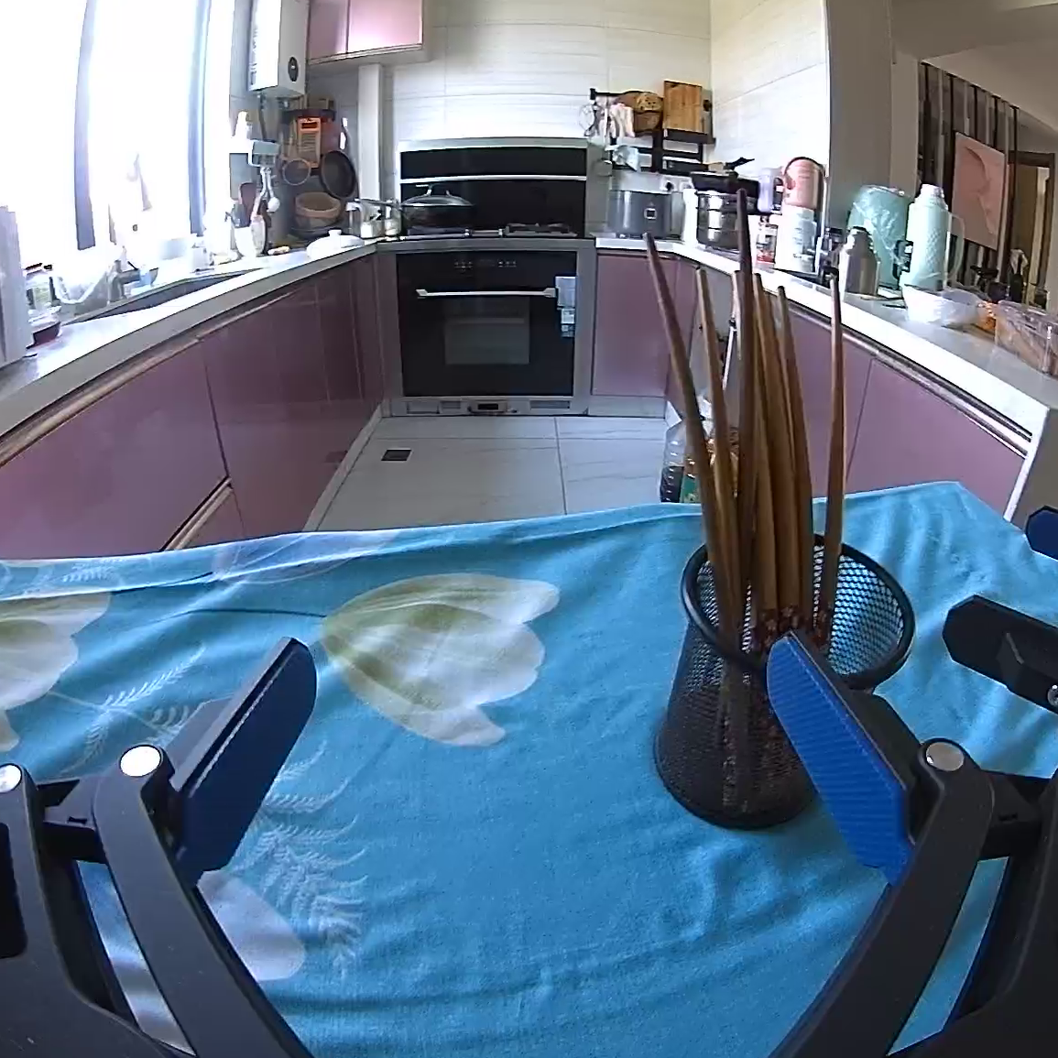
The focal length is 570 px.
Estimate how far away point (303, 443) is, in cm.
153.2
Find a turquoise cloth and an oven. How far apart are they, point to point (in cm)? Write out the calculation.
Turquoise cloth: pixel (470, 879), depth ≈ 17.4 cm
Oven: pixel (490, 321), depth ≈ 228.2 cm
Difference across the image ≈ 83.7 cm
Depth difference = 228.2 - 17.4 = 210.8 cm
Distance = √(difference across the image² + depth difference²) = √(83.7² + 210.8²) = 226.8 cm
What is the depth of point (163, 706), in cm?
22.5
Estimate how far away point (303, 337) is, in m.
1.474
